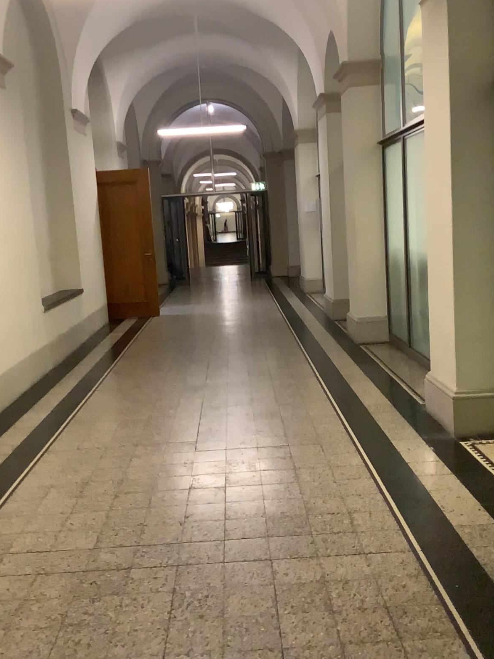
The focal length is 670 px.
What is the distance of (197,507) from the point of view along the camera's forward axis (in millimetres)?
3454

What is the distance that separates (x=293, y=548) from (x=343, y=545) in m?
0.22

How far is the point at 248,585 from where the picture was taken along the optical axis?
2707 millimetres

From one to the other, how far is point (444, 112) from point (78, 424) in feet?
10.8

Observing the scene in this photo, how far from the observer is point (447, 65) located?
4.03 m

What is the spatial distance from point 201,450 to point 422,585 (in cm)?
191

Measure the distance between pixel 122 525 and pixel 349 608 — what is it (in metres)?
1.24

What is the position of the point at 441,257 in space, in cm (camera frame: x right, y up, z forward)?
(125, 46, 435)

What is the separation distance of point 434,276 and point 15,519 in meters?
2.95

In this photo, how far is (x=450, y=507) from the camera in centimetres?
329

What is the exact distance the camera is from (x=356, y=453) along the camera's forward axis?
4.08m

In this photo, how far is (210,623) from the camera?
2.48 meters

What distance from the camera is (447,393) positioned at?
4311 millimetres

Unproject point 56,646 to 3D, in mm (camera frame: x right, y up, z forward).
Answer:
(-672, -1112, 2393)

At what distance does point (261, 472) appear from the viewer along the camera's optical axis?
3.88 meters

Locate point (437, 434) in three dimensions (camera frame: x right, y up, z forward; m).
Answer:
(1.24, -0.68, 4.42)

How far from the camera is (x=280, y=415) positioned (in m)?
4.91
